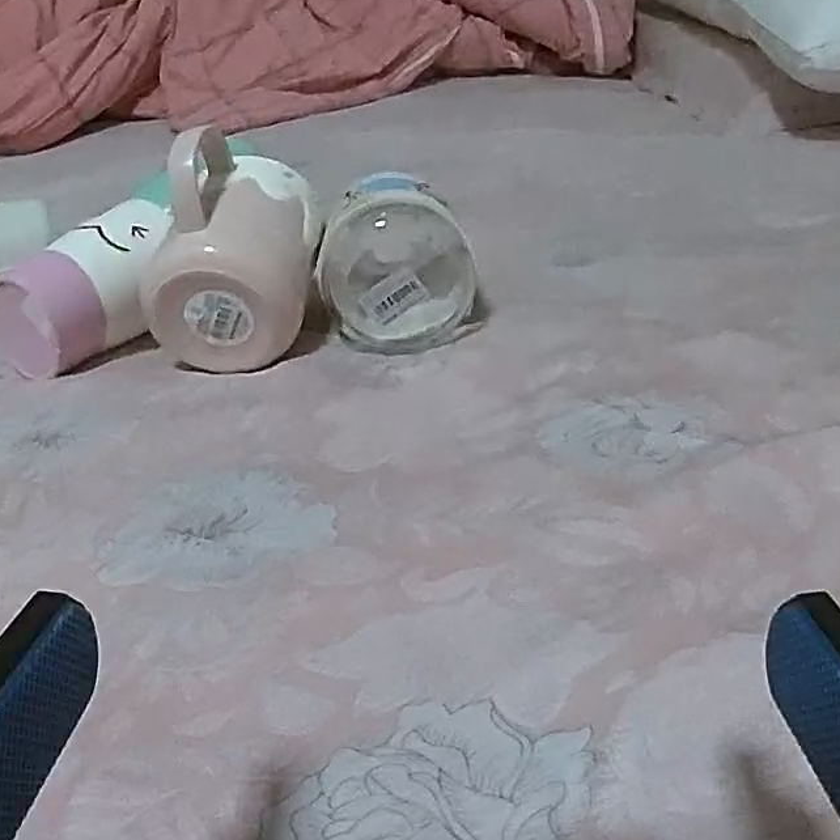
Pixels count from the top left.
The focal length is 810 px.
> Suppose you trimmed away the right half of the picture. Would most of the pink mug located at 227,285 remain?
yes
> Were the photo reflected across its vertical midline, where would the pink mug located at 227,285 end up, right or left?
right
